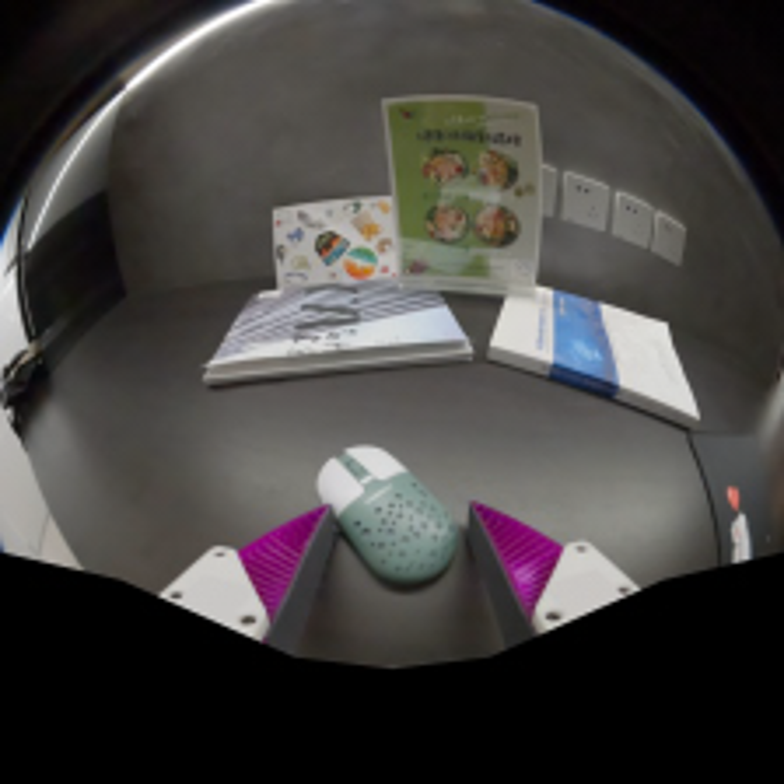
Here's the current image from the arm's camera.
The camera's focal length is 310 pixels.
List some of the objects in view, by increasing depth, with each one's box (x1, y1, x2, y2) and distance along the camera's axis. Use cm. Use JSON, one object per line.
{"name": "green computer mouse", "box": [318, 448, 458, 584], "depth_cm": 16.4}
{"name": "white and blue book", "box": [490, 287, 700, 424], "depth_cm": 32.6}
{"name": "green menu sign", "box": [382, 94, 542, 294], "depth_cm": 33.1}
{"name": "white wall socket", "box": [564, 172, 609, 231], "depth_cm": 34.6}
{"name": "striped magazine", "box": [203, 280, 472, 385], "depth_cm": 36.8}

